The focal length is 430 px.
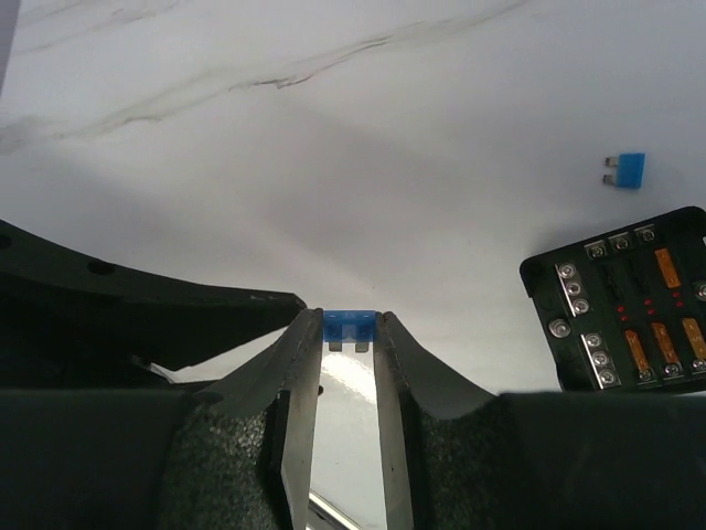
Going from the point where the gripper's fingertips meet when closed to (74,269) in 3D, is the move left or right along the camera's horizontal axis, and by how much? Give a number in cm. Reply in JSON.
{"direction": "left", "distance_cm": 9.8}

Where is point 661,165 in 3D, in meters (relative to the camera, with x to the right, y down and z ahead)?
(0.166, -0.056, 0.234)

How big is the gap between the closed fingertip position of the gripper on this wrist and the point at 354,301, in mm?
163

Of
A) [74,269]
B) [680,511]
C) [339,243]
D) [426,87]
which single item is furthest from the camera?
[339,243]

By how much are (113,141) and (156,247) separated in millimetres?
120

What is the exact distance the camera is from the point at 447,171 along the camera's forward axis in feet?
0.928

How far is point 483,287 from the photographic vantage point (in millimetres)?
274

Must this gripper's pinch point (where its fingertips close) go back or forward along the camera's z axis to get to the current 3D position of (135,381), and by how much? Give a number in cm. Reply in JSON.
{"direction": "forward", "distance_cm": 3.5}

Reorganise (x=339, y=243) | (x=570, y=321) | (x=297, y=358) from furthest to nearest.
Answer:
(x=339, y=243) → (x=570, y=321) → (x=297, y=358)

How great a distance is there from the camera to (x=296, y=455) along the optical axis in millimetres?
75

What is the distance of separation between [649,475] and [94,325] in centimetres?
18.4

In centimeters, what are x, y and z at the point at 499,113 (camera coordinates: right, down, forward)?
(8.9, -9.6, 26.9)

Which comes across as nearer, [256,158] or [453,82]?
[453,82]

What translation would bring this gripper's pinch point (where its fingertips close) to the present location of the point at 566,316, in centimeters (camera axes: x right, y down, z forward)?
(12.1, 0.9, 8.7)

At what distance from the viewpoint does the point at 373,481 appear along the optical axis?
30.8 cm

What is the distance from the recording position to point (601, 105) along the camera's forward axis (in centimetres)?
24.5

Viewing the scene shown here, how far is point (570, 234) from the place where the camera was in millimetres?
253

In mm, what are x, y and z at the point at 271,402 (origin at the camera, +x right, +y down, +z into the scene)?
(-14, 22, 71)

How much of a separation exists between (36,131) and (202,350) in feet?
1.451

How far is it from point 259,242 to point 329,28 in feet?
0.554

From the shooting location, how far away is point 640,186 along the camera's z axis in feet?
0.773

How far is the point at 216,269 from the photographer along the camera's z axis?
0.366 metres

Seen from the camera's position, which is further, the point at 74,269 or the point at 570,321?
the point at 570,321

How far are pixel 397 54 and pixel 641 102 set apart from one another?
0.152 m

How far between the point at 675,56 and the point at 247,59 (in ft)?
0.955

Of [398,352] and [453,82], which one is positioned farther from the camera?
[453,82]

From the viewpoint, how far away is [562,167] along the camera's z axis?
0.834ft
